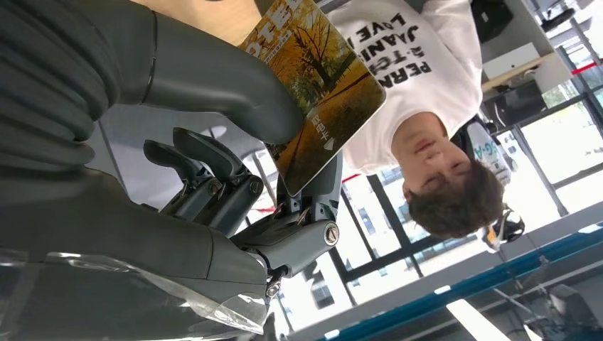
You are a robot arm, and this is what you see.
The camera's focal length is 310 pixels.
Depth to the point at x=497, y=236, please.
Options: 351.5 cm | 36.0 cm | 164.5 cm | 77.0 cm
164.5 cm
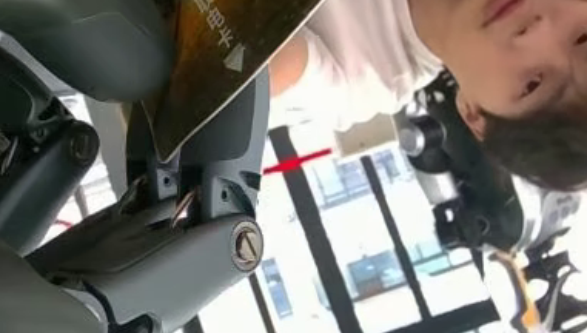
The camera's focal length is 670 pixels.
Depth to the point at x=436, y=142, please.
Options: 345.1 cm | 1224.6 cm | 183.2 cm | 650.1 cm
183.2 cm
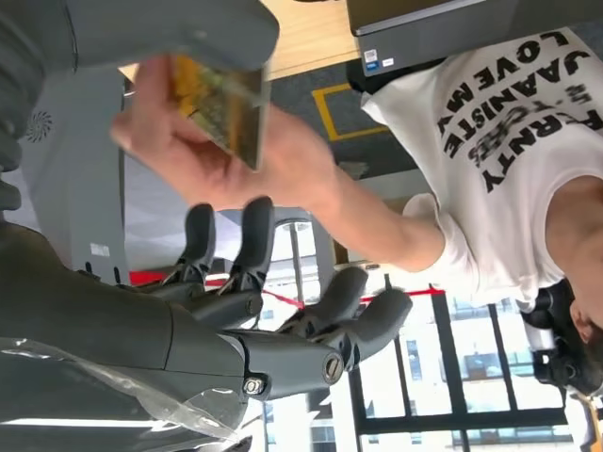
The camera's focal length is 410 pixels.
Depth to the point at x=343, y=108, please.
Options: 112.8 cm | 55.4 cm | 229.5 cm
229.5 cm
